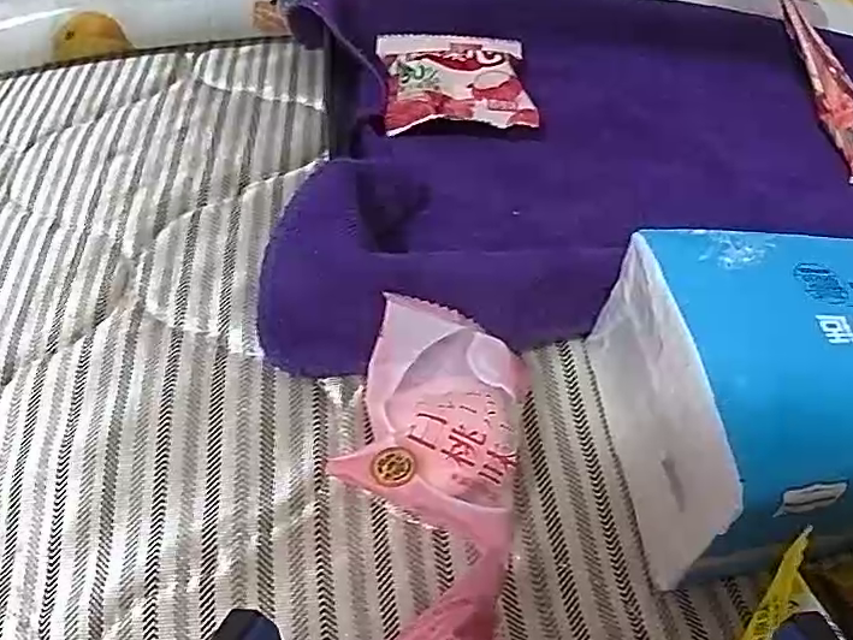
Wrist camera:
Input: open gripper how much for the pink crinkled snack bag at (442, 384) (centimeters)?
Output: Looks like 4.3 centimeters.
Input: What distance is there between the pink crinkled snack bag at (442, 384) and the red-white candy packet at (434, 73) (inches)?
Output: About 6.4 inches.
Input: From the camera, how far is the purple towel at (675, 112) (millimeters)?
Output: Maybe 331 millimeters.
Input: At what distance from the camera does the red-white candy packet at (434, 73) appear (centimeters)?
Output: I'd say 28.2 centimeters.
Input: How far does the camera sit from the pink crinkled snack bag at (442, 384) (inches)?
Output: Depth: 7.6 inches.
